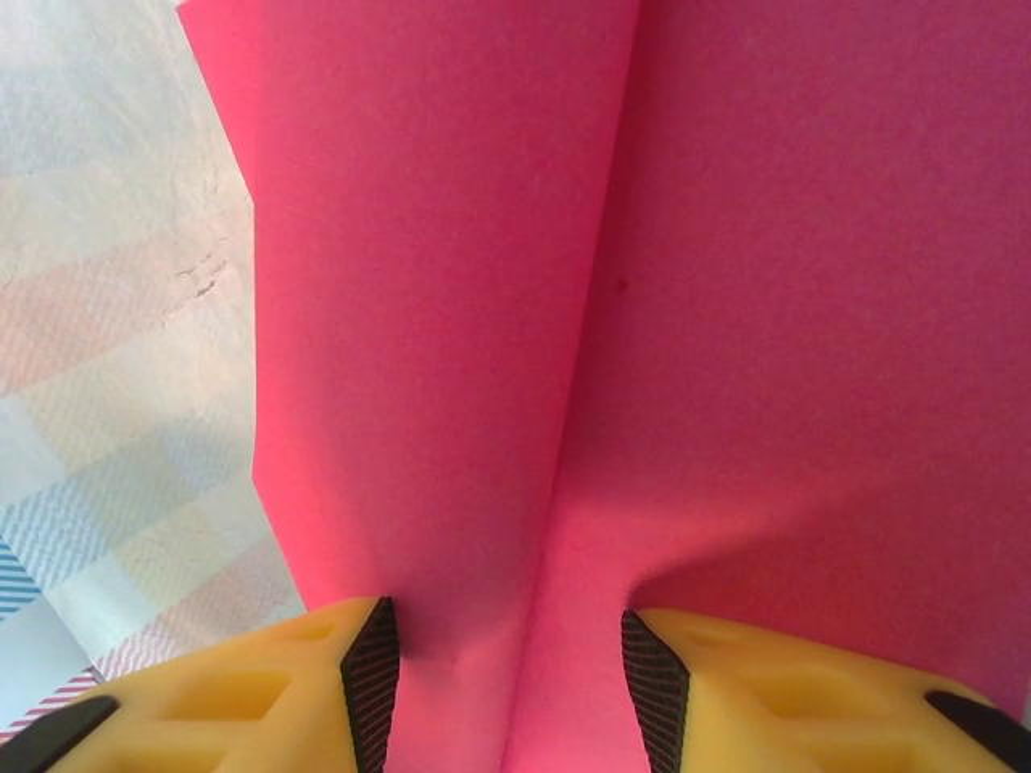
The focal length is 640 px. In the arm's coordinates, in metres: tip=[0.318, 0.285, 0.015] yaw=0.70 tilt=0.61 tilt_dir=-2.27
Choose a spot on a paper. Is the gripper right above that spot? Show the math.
Paper: pixel (774, 290)
Spot straight below the gripper: (521, 623)
Offset right in the image ≈ 0.024 m
Offset up in the image ≈ 0.056 m
Image right, in the arm's axes = (cos(yaw), sin(yaw)) = (cos(0.70), sin(0.70)) = (0.765, 0.644)
Image up, in the arm's axes = (-sin(yaw), cos(yaw)) = (-0.644, 0.765)
Move = offset right · image right + offset up · image up = 0.024 · (0.765, 0.644) + 0.056 · (-0.644, 0.765) = (-0.018, 0.058) m
Target = tip + move = (0.318, 0.285) + (-0.018, 0.058) = (0.300, 0.343) m
Distance to move = √((-0.018)² + 0.058²) = 0.061 m
Lined up (within 0.02 m)? 0.061 ≥ 0.02, so no
